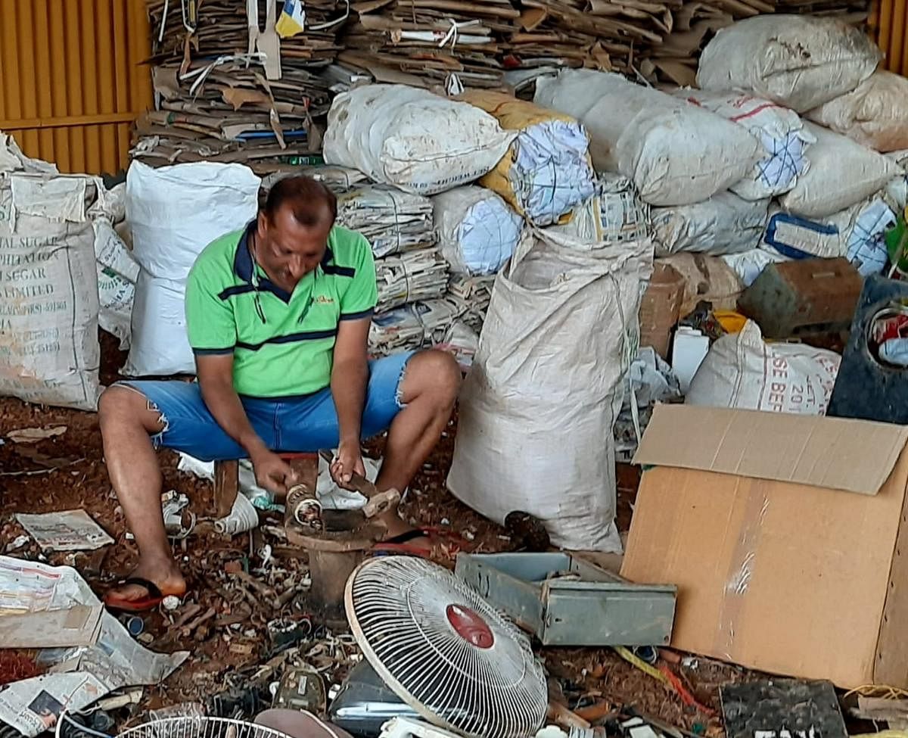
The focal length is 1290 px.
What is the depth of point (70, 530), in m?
3.375
